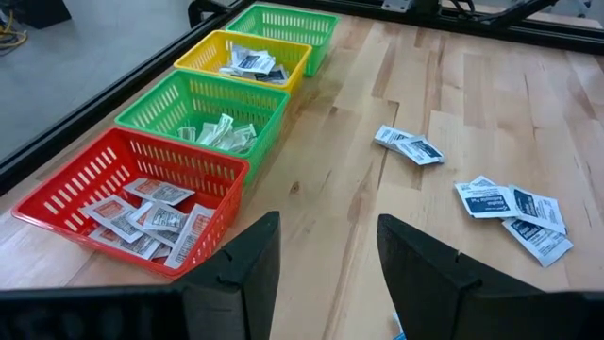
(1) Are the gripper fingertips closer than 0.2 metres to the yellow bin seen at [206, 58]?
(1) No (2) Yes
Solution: 1
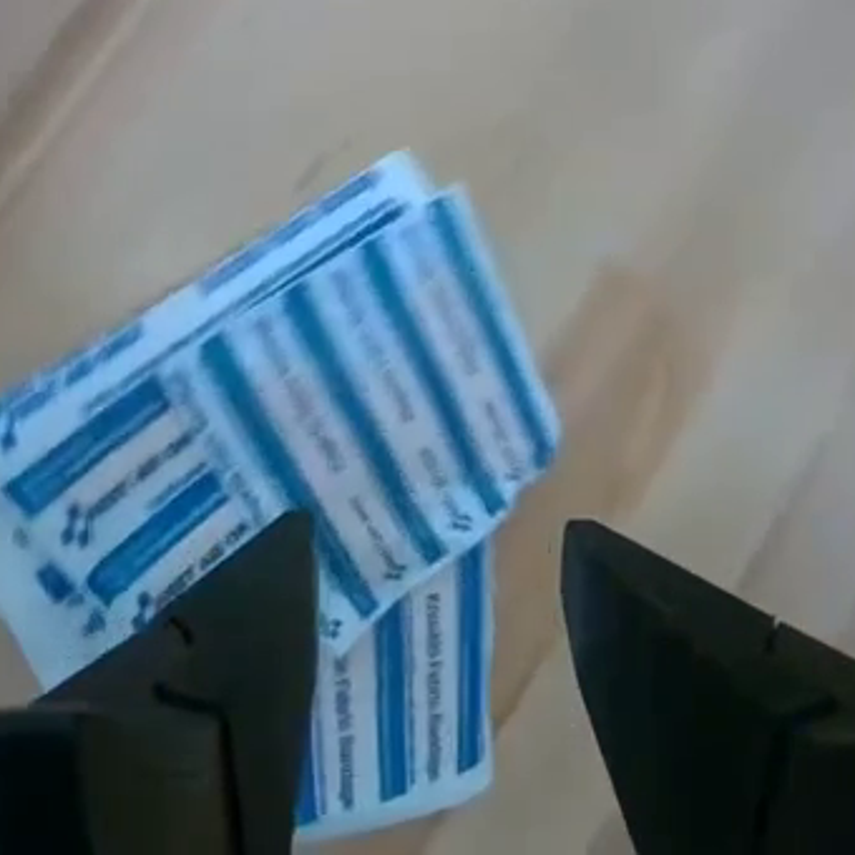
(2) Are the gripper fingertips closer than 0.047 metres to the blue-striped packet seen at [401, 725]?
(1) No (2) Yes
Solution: 1
